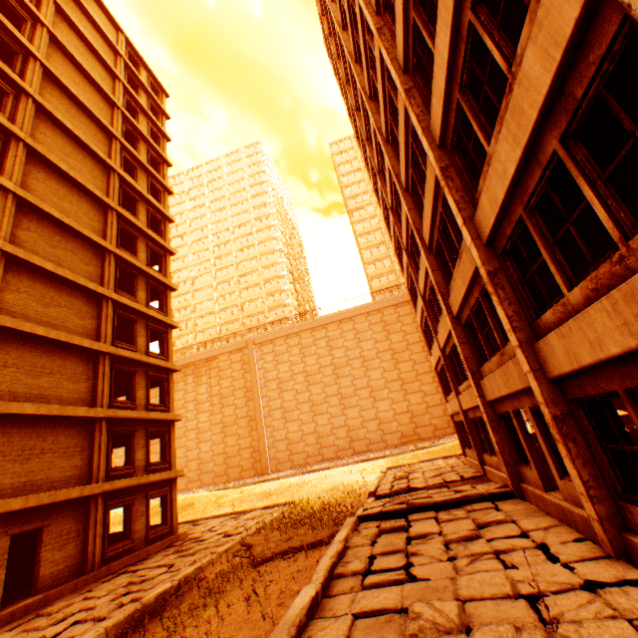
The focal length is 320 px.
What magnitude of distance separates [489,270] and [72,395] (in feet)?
54.0

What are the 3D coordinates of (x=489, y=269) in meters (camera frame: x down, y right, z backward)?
(-1.05, 3.64, -6.80)

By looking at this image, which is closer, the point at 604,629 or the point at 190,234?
the point at 604,629

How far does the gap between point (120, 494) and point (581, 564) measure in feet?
55.3

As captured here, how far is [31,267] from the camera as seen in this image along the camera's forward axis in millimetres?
13539

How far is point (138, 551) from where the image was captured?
14.2 m

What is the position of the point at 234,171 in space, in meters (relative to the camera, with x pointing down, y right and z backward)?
(-33.62, -19.26, -72.94)

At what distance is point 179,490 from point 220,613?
42765 millimetres

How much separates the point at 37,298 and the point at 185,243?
6076 centimetres

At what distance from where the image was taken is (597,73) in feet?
10.7

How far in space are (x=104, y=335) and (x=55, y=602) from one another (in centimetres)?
1032

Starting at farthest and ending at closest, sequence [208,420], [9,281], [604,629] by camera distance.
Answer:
[208,420] > [9,281] > [604,629]

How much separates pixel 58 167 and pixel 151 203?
279 inches

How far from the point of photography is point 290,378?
44.1 metres

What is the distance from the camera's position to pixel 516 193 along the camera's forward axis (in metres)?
5.32

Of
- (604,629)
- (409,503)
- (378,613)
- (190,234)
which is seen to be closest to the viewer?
(604,629)

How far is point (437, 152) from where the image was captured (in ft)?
26.5

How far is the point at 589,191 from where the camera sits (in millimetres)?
3756

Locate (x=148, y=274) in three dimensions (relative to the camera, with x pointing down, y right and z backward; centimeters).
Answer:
(-284, -1094, -2042)

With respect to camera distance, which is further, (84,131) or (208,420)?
(208,420)

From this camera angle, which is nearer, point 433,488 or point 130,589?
point 130,589

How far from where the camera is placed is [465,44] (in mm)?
5598

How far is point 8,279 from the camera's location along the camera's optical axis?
12578 mm
